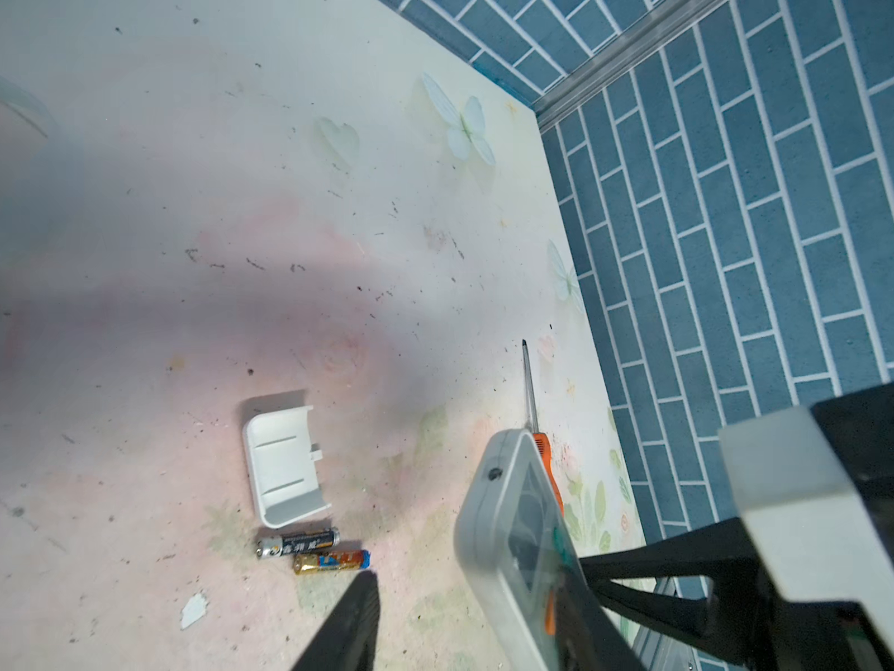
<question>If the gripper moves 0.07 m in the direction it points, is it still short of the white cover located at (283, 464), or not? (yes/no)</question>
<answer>Yes</answer>
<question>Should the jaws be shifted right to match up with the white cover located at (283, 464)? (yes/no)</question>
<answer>No</answer>
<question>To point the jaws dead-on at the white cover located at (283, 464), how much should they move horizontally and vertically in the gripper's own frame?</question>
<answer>Left 0.097 m / down 0.052 m</answer>
